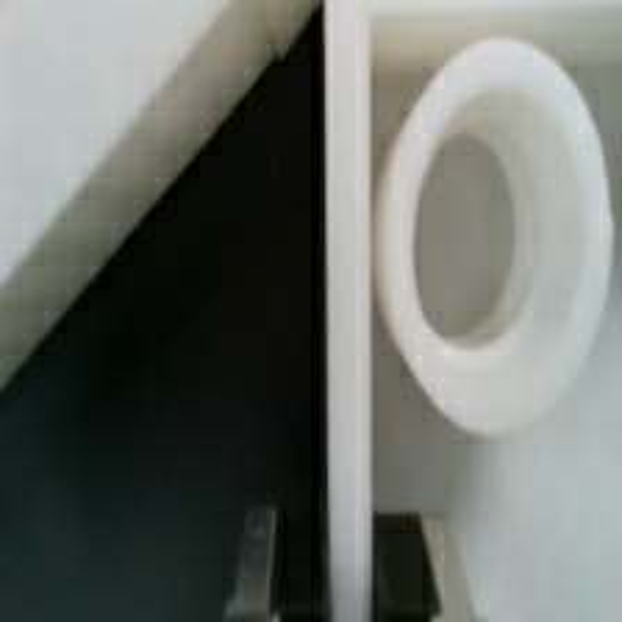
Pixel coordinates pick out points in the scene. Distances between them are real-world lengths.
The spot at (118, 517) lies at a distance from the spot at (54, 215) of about 49 millimeters.
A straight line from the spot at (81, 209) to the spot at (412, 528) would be 60 millimeters long.
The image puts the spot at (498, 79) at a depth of 61 millimeters.
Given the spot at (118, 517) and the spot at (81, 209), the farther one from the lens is the spot at (118, 517).
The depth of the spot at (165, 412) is 100 millimeters.
